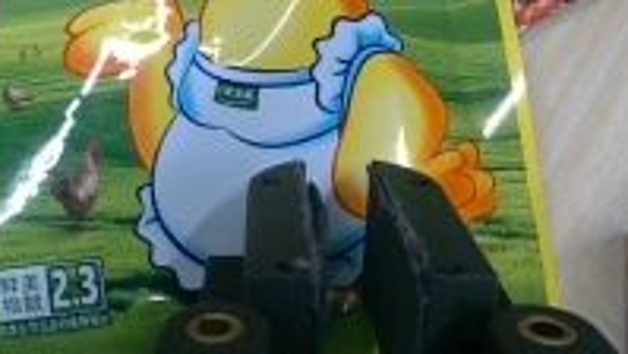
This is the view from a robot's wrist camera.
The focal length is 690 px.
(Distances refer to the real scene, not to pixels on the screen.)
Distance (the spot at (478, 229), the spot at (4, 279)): 8 cm.
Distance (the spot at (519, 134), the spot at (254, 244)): 6 cm.
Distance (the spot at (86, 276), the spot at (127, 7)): 5 cm.
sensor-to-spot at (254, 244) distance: 8 cm.
